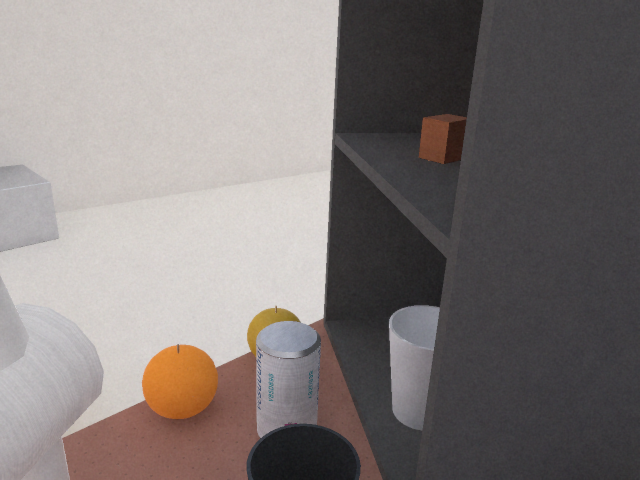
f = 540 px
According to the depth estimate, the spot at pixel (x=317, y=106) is 454.2cm from the camera.
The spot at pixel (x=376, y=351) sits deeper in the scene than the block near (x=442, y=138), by 17.2cm.
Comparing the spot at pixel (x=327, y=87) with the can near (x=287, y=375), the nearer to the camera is the can near (x=287, y=375).
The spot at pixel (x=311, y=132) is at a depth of 459.5cm.
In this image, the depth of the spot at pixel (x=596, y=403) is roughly 43.4cm.
